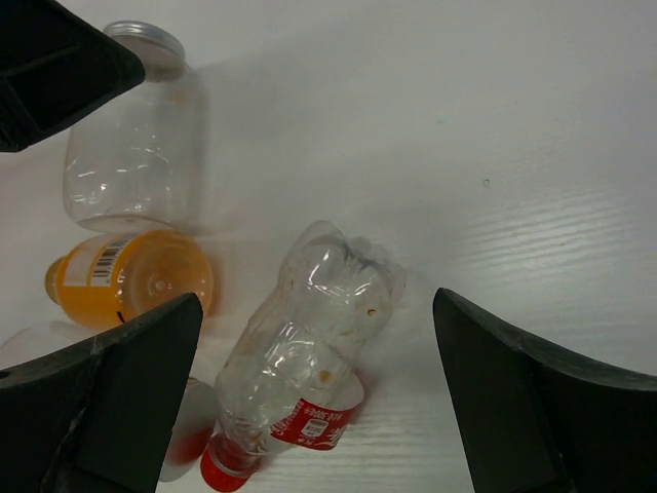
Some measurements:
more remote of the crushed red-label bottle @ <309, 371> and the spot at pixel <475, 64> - the spot at pixel <475, 64>
